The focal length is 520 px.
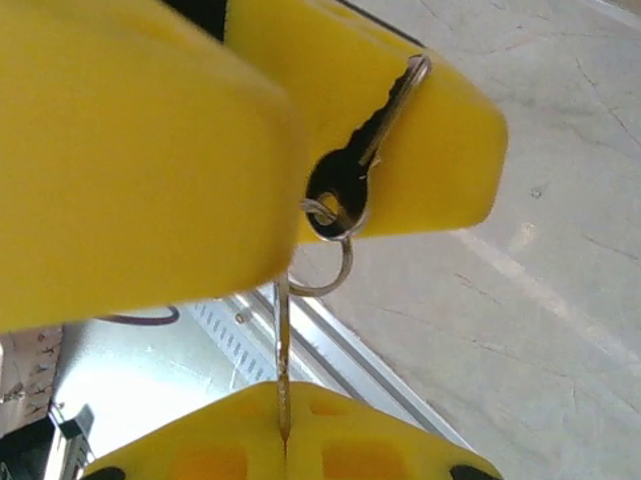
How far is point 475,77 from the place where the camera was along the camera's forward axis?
11.95 inches

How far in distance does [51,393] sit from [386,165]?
2.961 feet

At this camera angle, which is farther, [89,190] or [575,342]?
[575,342]

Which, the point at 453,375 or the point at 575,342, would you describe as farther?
the point at 453,375

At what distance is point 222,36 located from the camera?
100 millimetres

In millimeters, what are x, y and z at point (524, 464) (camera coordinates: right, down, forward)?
(124, 136, 333)

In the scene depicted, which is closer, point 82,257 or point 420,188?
point 82,257

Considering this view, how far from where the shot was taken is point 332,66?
8.5 centimetres

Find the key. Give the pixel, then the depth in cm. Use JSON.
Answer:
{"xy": [374, 145], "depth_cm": 8.1}

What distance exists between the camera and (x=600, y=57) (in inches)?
10.39

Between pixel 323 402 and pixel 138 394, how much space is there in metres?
0.62

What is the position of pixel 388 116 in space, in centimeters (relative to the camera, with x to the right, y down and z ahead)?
(1.0, -1.9, 7.9)

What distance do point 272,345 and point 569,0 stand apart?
332mm

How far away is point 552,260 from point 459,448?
0.25 metres

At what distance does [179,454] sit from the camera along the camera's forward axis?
7.1 cm

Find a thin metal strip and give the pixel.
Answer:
(280, 358)

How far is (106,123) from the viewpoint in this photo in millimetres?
35

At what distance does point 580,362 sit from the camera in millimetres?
301

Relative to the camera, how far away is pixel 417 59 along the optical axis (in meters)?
0.08
